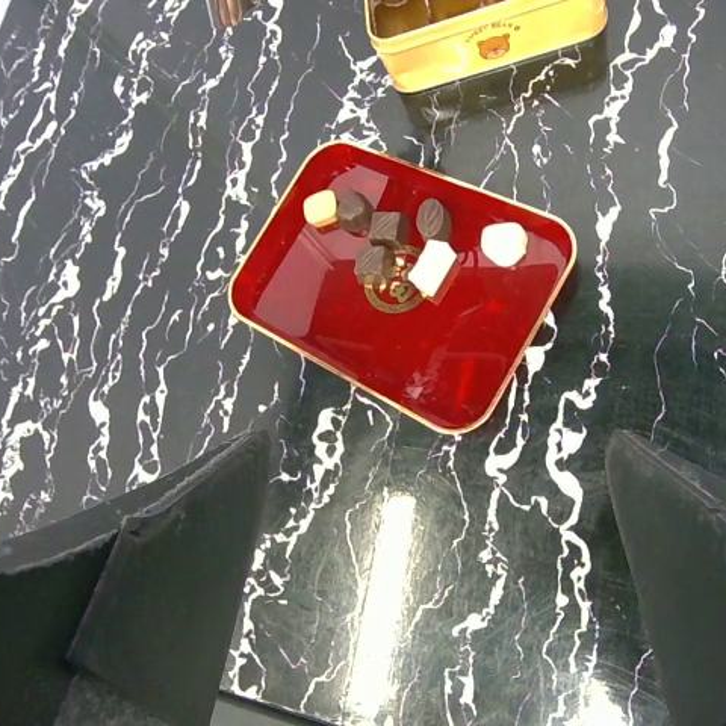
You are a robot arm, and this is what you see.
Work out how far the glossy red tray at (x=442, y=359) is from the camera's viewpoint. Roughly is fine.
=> Approx. 422 mm.
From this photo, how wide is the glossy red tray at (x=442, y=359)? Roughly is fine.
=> Approx. 167 mm.
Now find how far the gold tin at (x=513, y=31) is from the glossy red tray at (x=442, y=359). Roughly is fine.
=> Approx. 258 mm.
